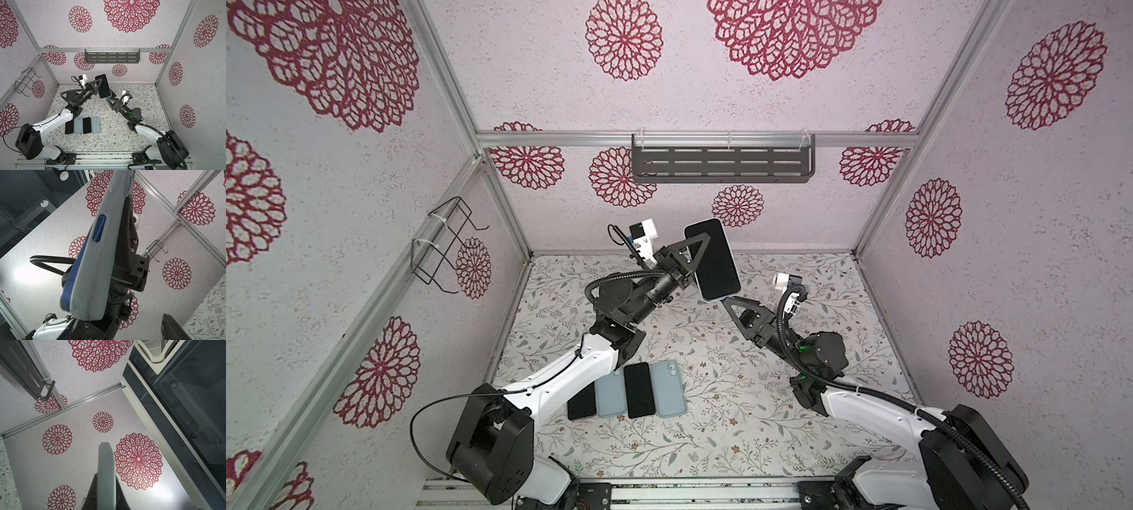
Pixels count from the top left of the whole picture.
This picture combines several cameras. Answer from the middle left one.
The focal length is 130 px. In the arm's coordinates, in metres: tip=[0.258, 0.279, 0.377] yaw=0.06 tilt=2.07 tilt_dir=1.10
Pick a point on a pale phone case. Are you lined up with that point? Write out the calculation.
Pale phone case: pixel (100, 256)
Where the gripper would land, going straight down: (122, 322)
Error right in the picture ≈ 0.018 m, ignoring height (the point only appears left of the landing spot because of the viewpoint)
Error up in the picture ≈ -0.023 m, ignoring height (the point only appears above the landing spot because of the viewpoint)
Picture right, in the arm's axes = (cos(yaw), sin(yaw)) = (cos(0.06), sin(0.06)) = (0.998, 0.060)
Picture up, in the arm's axes = (-sin(yaw), cos(yaw)) = (-0.060, 0.998)
Move = error right · picture right + error up · picture up = 0.018 · (0.998, 0.060) + (-0.023) · (-0.060, 0.998) = (0.019, -0.022) m
New position = tip + move = (0.258, 0.279) + (0.019, -0.022) = (0.277, 0.257) m
Length of the move = √(0.019² + (-0.022)²) = 0.029 m
Lined up (within 0.02 m)? 0.029 ≥ 0.02, so no
